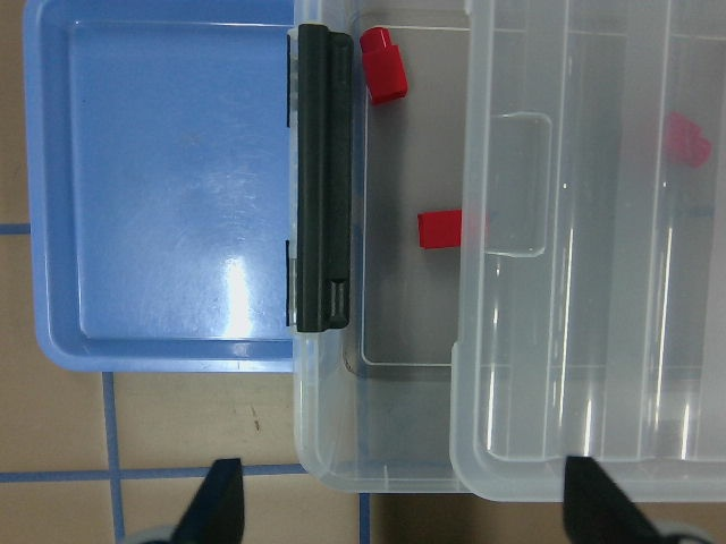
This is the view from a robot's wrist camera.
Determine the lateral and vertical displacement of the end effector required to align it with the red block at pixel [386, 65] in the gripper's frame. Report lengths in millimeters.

Go 4 millimeters to the right and 201 millimeters up.

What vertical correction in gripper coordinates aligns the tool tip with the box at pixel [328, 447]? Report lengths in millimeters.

In the tool frame, the vertical correction needed to align with the box at pixel [328, 447] is 72 millimeters down.

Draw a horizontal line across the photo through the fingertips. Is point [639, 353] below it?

Nope.

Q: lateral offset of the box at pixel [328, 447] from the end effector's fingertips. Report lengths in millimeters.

Approximately 37 millimeters to the left.

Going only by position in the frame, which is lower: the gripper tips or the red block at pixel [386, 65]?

In the frame, the gripper tips appear lower than the red block at pixel [386, 65].

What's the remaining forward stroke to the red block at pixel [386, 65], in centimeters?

About 29.7 centimeters, forward only.

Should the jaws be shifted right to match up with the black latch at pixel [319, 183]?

Nope.

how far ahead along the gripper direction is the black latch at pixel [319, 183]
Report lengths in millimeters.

Roughly 159 millimeters.

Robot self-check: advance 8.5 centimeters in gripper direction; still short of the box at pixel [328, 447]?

Yep.

